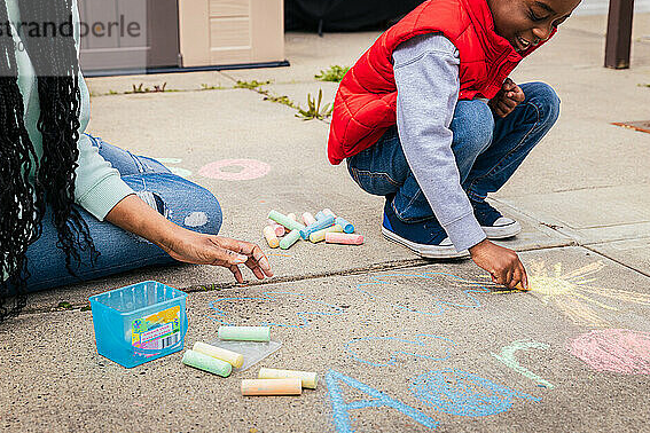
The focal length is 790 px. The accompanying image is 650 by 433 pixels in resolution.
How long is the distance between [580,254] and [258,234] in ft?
3.23

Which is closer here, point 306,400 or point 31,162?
point 306,400

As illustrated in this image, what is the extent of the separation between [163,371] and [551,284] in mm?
1080

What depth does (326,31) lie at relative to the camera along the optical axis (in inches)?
329

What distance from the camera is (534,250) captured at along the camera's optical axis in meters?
2.40

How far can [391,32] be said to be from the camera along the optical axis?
214 cm

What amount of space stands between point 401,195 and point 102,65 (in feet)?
13.1

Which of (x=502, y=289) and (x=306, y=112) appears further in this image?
(x=306, y=112)

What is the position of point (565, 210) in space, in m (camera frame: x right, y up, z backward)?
(0.84, 0.02, -2.76)

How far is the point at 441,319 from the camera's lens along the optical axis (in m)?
1.94

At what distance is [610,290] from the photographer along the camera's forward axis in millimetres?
2116

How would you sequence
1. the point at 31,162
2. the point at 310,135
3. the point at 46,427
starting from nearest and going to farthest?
1. the point at 46,427
2. the point at 31,162
3. the point at 310,135

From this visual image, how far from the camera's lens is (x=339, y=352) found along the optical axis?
1.77 m

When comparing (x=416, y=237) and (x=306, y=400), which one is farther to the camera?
(x=416, y=237)

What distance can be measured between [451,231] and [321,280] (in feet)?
1.28

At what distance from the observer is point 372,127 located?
2.25 m

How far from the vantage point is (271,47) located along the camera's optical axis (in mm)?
6078

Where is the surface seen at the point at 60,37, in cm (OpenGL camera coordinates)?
(-60, 41, -180)

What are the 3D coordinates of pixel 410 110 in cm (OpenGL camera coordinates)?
(22, 27, -201)

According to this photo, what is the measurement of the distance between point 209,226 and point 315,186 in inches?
33.5

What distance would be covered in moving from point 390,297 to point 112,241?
29.2 inches

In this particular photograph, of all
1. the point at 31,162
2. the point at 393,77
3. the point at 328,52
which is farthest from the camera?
the point at 328,52

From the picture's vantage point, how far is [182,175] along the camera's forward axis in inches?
125
